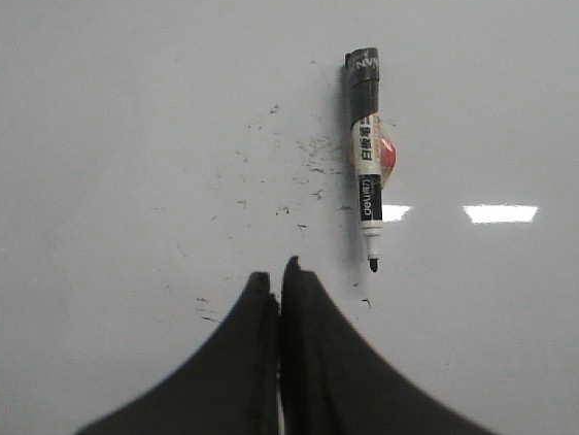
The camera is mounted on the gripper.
the spot at (572, 393) range from camera:
12 in
the spot at (557, 425) z-depth:
12 in
the spot at (116, 225) z-depth:
13 in
sensor-to-spot at (543, 52) distance:
13 in
the spot at (546, 14) range from camera:
13 in
